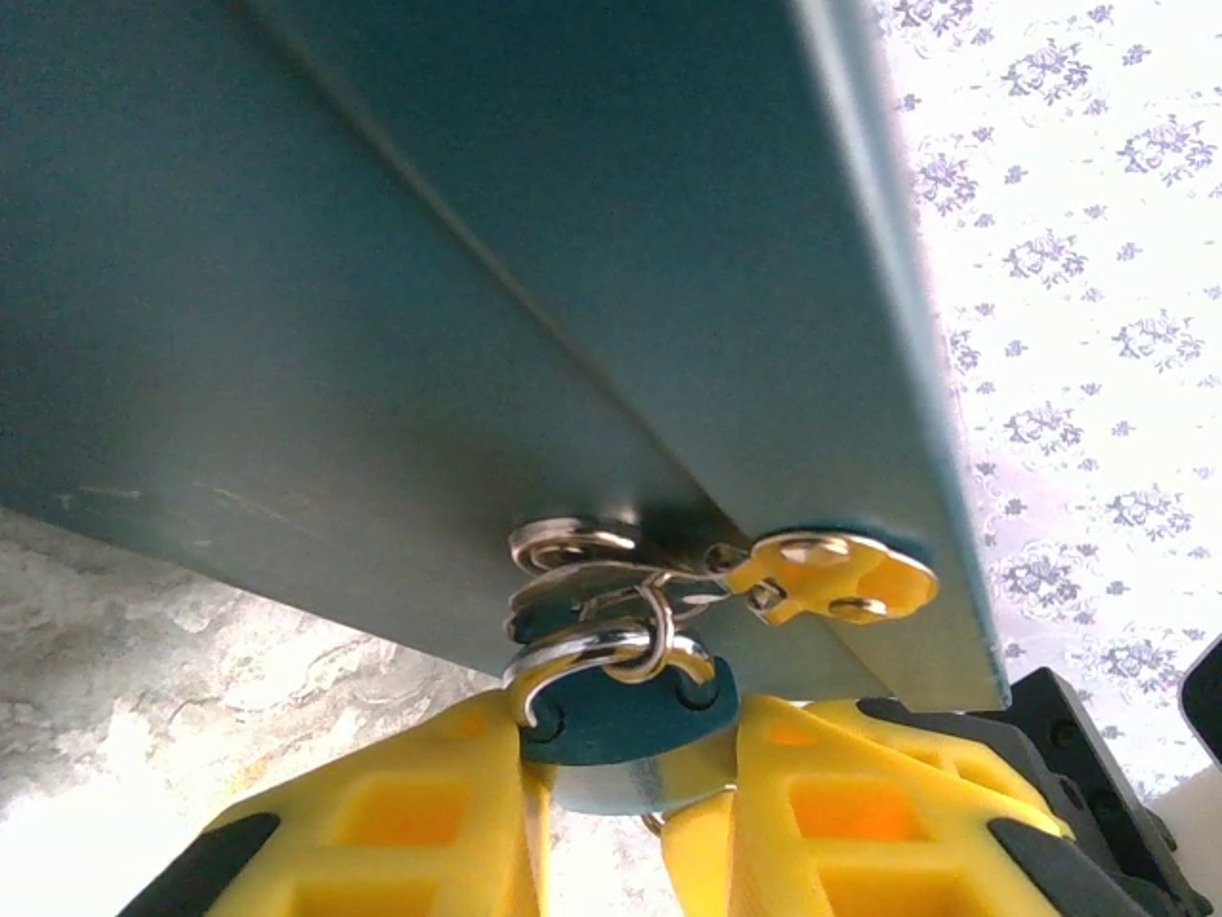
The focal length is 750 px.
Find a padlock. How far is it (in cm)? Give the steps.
Pixel: (613, 746)
Opposite edges: (520, 723), (737, 711)
Span in pixels = √((737 - 520)² + (723 - 711)²) = 217 px
Physical span ≈ 2.4 cm
Distance = focal length · physical span / span in pixels = 750 · 2.4 / 217 = 8.3 cm
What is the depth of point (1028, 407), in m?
0.53
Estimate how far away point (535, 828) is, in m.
0.08
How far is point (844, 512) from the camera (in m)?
0.06
